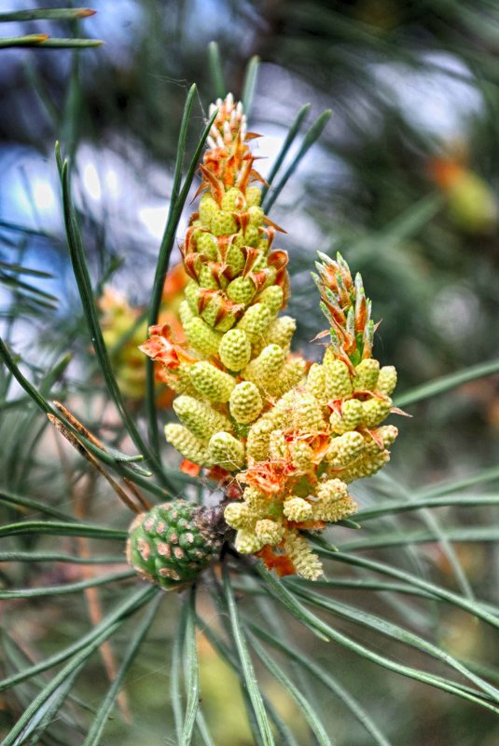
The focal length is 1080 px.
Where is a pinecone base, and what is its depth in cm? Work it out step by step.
Location: (174, 543)
Endpoints: (131, 565), (222, 518)
Span in the image = √((222 - 131)² + (565 - 518)²) = 102 px
Actual span ≈ 1.3 cm
Distance from the camera = focal length × actual span / span in the image = 1080 × 1.3 / 102 = 13.8 cm
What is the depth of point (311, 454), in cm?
12.5
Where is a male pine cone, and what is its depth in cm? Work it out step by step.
Location: (260, 372)
Endpoints: (219, 103), (316, 576)
Span in the image = √((316 - 219)² + (576 - 103)²) = 483 px
Actual span ≈ 5.8 cm
Distance from the camera = focal length × actual span / span in the image = 1080 × 5.8 / 483 = 13.0 cm
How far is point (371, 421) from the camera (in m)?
0.126
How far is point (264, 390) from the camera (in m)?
0.133
